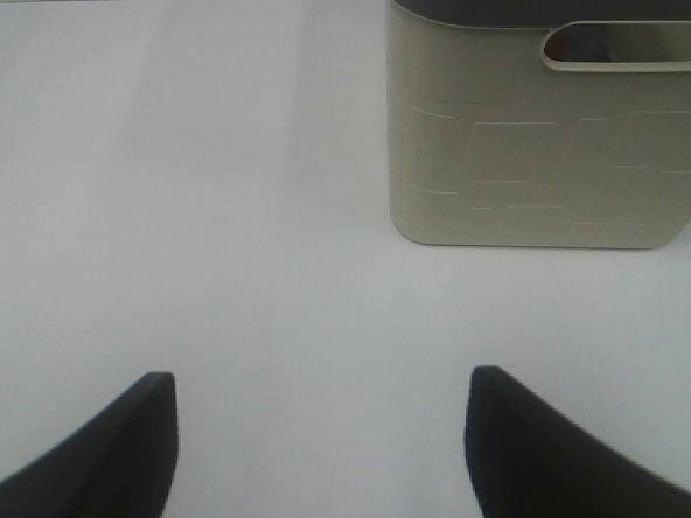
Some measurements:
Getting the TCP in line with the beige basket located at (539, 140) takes 0.135 metres to the right and 0.015 metres up.
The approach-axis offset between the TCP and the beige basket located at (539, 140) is 0.241 metres.
